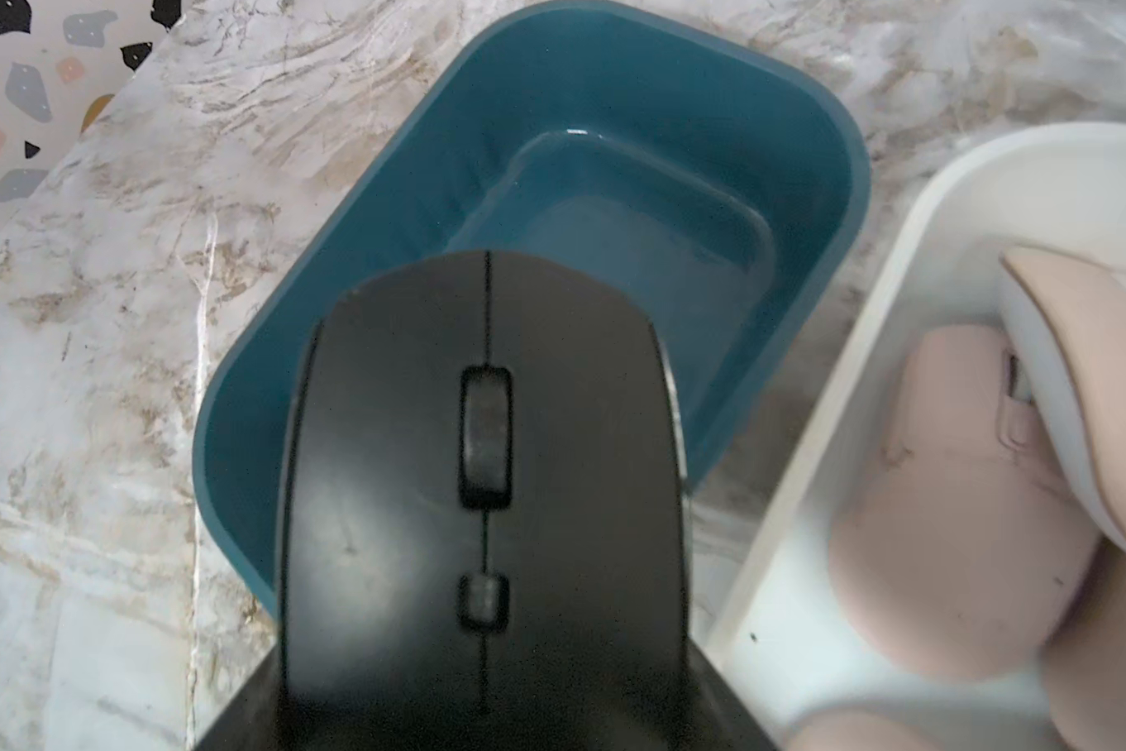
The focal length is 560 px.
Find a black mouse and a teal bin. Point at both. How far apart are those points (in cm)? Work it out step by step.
Black mouse: pixel (481, 587), depth ≈ 6.4 cm
Teal bin: pixel (608, 143), depth ≈ 27.0 cm
Gap across the image ≈ 13.3 cm
Depth gap = 27.0 − 6.4 = 20.6 cm
Distance = √(gap across the image² + depth gap²) = √(13.3² + 20.6²) = 24.5 cm
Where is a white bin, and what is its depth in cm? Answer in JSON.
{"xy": [1021, 184], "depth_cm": 17.3}
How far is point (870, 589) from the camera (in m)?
0.178
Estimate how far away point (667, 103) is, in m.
0.240
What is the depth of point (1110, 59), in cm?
22.6
